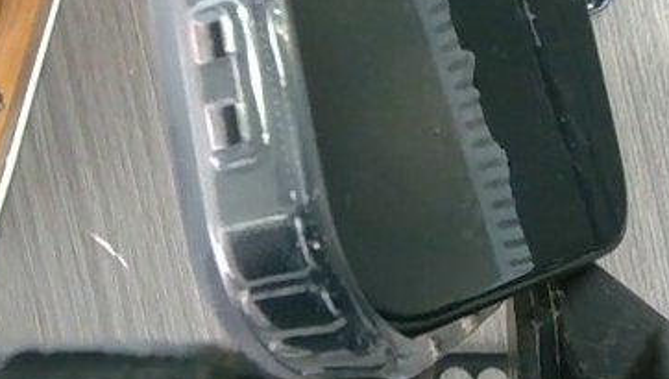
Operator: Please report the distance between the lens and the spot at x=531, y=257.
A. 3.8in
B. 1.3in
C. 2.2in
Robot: A
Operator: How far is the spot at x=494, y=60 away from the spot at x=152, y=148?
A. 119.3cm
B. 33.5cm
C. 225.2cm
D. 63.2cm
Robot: B
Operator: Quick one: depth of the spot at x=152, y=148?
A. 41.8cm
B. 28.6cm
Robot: A
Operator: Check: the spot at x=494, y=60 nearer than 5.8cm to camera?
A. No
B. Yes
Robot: A
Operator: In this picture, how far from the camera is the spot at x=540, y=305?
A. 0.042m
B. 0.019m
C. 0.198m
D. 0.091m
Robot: D
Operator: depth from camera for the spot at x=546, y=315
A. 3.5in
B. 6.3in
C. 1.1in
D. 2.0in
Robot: A
